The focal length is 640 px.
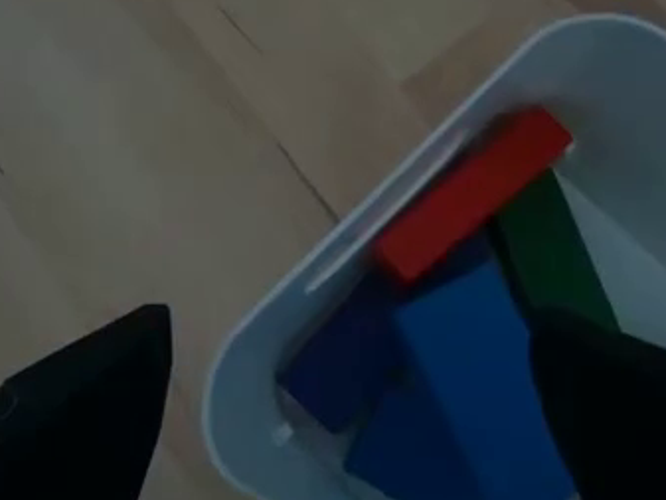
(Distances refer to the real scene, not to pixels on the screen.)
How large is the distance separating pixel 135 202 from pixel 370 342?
96mm

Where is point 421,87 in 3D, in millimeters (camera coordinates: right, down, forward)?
(31, -58, 229)

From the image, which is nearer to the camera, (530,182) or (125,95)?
(530,182)

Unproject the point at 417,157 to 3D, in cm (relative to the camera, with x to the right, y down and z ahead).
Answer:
(1.9, -2.1, 14.4)

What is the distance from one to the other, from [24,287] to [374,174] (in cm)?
12.9

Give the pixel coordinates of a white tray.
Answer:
(248, 334)

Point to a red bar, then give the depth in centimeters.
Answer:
[471, 190], 17.4 centimeters

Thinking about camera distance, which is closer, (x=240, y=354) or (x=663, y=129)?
(x=240, y=354)

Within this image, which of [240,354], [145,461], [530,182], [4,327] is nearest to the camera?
[145,461]

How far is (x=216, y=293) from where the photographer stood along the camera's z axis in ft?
0.720

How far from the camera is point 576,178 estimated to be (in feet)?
0.718

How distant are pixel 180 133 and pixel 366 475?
13.1cm

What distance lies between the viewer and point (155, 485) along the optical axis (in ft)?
0.693

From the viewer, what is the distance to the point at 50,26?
234mm

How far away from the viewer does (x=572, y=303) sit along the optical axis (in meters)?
0.193

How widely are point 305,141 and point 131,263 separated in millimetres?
75

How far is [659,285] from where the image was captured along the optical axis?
21.7 cm

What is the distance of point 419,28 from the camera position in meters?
0.231

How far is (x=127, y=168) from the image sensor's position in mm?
226
